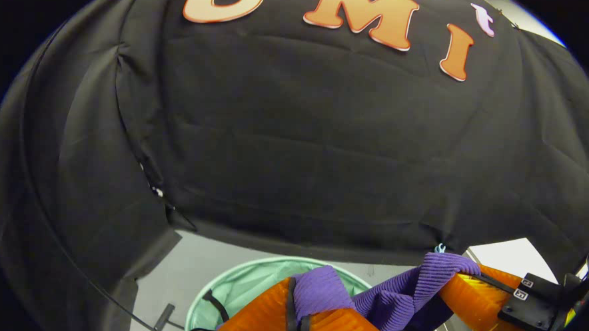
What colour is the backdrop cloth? The backdrop cloth is black.
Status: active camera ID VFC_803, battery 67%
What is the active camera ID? The active camera ID is VFC_803.
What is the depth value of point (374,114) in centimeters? 62.0
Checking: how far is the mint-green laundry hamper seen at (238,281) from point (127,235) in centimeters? 56.2
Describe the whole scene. A large dark cloth hangs across the background, with orange letter cut-outs along the top. Below it is a pale surface with a round, open green container. Orange gripper parts and purple ribbed fabric fill the bottom of the view.
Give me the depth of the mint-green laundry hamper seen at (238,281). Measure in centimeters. 31.6
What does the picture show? A gripper with orange parts and purple ribbed fabric is over a round mint-green container, in front of a black cloth backdrop.
